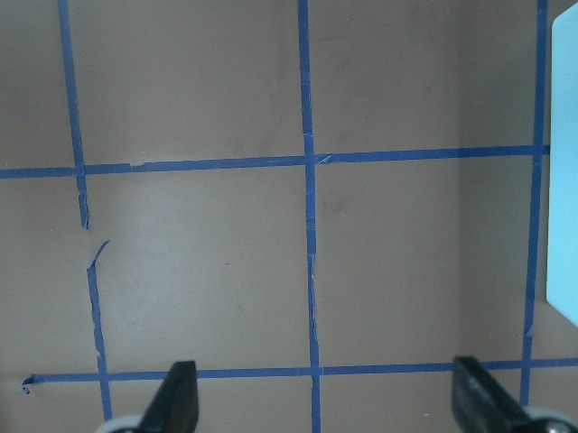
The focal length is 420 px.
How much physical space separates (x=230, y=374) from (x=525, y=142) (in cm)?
41.0

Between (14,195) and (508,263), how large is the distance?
542mm

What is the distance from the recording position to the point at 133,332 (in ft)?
1.575

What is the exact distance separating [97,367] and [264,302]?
21.1cm

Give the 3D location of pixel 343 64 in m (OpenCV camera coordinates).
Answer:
(0.054, -0.155, 0.426)

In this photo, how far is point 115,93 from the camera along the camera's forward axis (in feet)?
1.432

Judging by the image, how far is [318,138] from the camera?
17.29 inches

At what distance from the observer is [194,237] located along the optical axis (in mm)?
460

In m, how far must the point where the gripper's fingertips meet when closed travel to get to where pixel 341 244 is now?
0.301

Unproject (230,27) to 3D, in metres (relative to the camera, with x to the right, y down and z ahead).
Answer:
(-0.061, -0.191, 0.423)

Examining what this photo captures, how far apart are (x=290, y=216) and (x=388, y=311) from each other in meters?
0.154

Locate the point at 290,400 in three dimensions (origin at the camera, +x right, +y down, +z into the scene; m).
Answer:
(-0.001, 0.215, 0.489)

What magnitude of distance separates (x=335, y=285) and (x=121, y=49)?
1.100 ft

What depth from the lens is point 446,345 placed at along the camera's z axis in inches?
18.63

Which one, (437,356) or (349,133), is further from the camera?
(437,356)

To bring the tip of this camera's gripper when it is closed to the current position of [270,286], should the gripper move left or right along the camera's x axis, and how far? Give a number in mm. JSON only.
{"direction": "left", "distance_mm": 34}

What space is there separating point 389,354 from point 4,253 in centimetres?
44.7

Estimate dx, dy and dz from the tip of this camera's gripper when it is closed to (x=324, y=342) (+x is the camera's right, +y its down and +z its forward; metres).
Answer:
(0.027, 0.085, 0.316)

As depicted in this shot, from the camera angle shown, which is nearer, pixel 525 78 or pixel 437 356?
pixel 525 78

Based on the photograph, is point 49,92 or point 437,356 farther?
point 437,356

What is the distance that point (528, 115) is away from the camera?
0.430m

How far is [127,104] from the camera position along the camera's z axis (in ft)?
1.437

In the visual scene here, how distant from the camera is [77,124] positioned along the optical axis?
44.3 centimetres

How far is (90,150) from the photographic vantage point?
1.467ft

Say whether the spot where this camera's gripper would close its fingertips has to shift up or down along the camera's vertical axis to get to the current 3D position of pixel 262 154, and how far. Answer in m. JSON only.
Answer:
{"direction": "up", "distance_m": 0.123}
